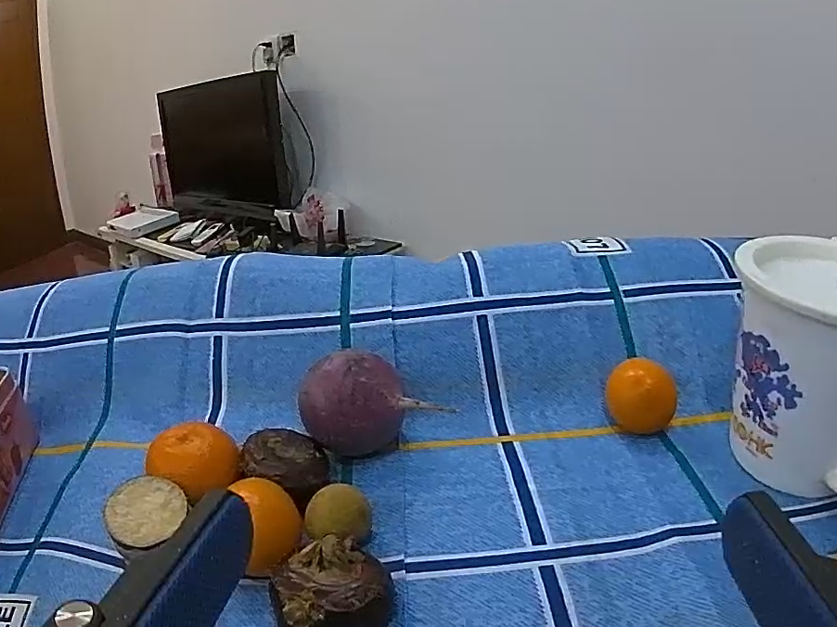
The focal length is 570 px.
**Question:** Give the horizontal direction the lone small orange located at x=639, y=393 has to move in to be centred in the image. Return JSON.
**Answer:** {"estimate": "left"}

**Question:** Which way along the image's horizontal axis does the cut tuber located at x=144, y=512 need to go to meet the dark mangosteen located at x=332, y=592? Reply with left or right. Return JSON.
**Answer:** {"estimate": "right"}

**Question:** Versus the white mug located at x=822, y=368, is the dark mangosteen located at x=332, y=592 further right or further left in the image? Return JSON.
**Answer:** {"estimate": "left"}

